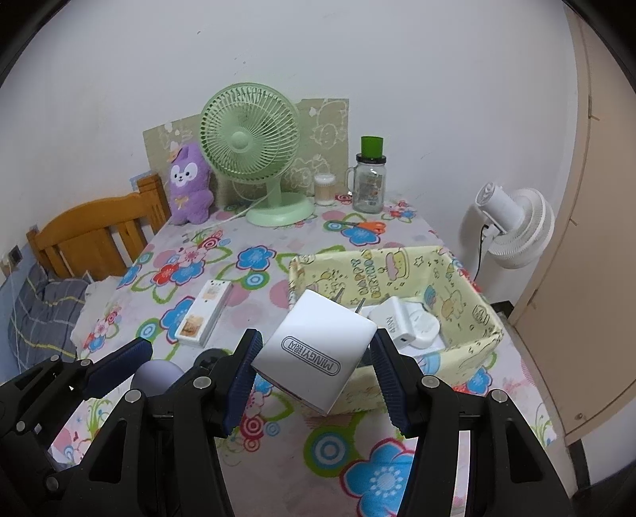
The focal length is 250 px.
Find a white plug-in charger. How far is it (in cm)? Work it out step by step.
Position in the image: (313, 345)
Endpoints: (278, 327), (353, 372)
Size in pixels = √((353 - 278)² + (372 - 327)²) = 87 px
True size ≈ 3.7 cm
Depth = focal length · true size / size in pixels = 250 · 3.7 / 87 = 10.6 cm
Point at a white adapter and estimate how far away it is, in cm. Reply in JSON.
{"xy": [393, 318], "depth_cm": 26.9}
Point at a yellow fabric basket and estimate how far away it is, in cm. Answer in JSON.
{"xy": [469, 354], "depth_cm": 17.2}
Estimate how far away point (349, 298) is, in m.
0.316
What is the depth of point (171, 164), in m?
0.542
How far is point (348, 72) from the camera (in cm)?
47.2
